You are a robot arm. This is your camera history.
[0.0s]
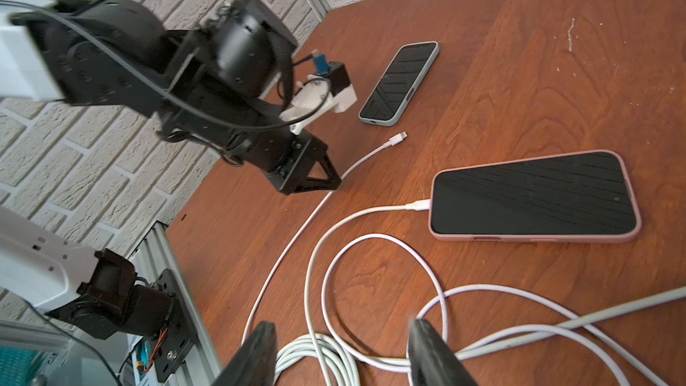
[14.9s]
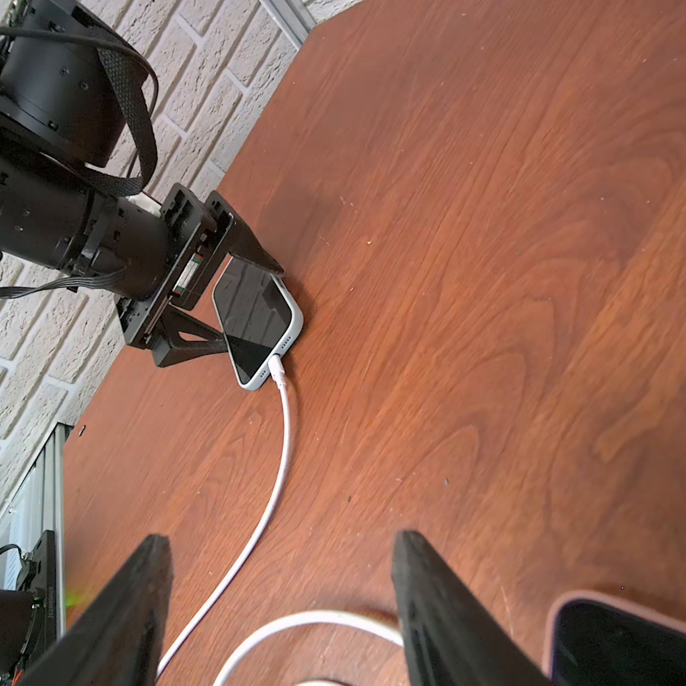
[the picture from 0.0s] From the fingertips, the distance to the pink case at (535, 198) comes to 0.224 metres.
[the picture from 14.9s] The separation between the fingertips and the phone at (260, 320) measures 0.238 metres.
